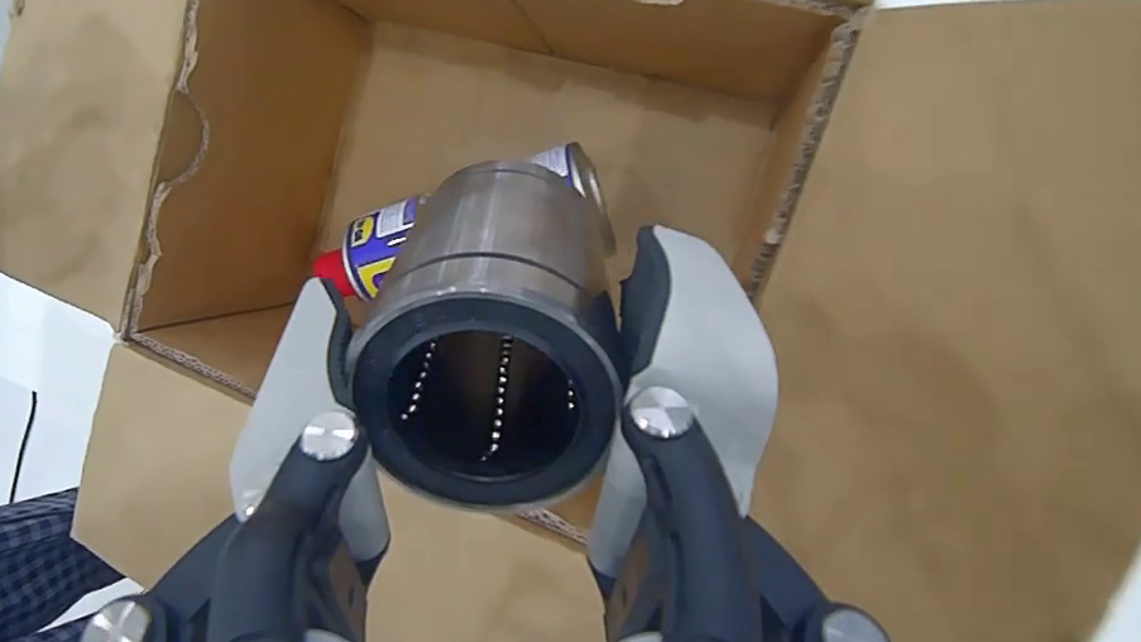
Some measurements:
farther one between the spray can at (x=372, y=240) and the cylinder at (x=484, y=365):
spray can
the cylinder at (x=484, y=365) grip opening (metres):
0.047
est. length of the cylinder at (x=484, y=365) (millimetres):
73
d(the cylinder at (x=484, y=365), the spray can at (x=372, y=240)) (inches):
10.5
